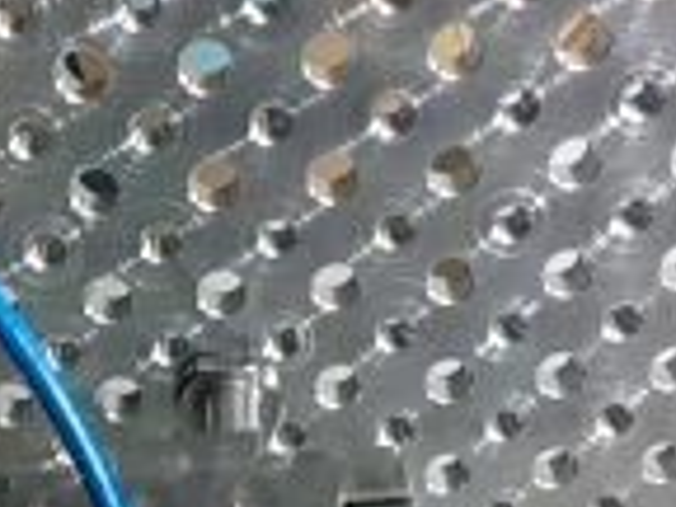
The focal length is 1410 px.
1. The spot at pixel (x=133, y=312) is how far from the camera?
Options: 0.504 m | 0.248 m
0.248 m
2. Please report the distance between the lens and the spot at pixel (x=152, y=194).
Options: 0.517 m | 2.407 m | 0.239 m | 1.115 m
0.239 m
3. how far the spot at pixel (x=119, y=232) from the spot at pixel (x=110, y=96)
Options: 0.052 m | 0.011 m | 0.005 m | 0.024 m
0.024 m
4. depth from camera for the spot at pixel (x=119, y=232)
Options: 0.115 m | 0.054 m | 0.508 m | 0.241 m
0.241 m
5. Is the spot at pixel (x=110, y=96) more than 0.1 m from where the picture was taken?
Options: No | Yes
Yes
